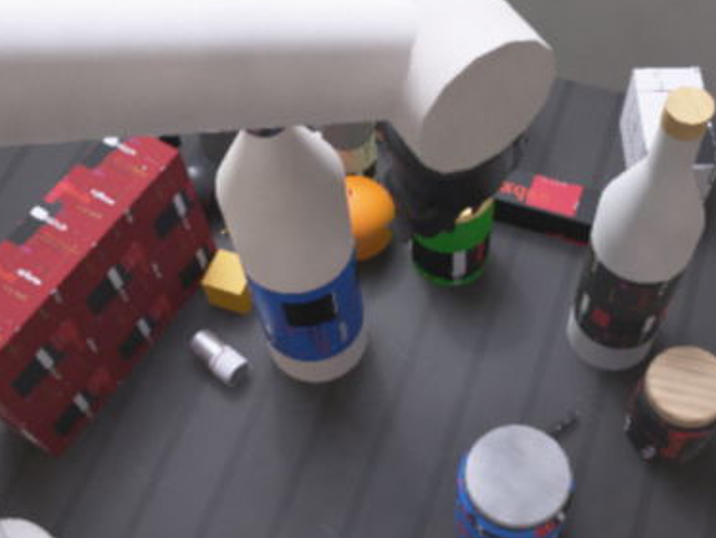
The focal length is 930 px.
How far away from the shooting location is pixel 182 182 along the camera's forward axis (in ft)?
2.562

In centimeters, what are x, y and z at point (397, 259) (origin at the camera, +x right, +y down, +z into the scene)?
(3.7, -0.9, 88.2)

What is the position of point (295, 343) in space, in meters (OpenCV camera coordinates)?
(-0.050, 0.061, 0.761)

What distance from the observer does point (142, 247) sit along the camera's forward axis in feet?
2.533

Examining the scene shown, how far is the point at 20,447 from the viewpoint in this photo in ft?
2.659

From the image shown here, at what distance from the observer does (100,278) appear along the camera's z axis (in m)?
0.740

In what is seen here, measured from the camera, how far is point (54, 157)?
975 mm

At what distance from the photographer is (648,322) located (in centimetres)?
73.5

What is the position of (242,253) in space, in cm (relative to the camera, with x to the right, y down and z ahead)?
(-8.2, -1.0, 67.2)

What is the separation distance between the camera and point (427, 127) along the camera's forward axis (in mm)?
369

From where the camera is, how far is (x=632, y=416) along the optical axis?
2.430 feet

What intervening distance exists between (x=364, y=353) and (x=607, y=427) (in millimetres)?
222

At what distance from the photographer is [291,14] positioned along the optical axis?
1.139 ft
